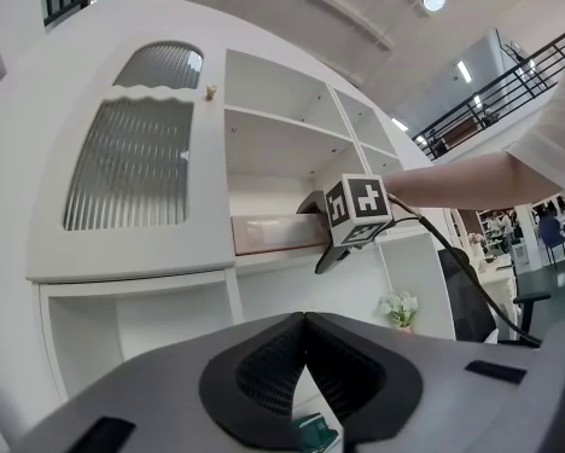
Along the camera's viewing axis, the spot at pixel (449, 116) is 116.3in out.
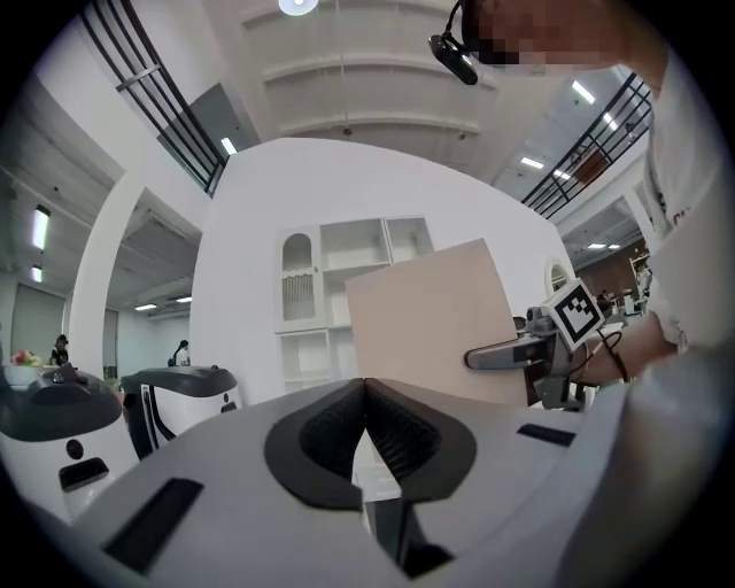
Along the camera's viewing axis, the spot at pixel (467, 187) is 55.4in out.
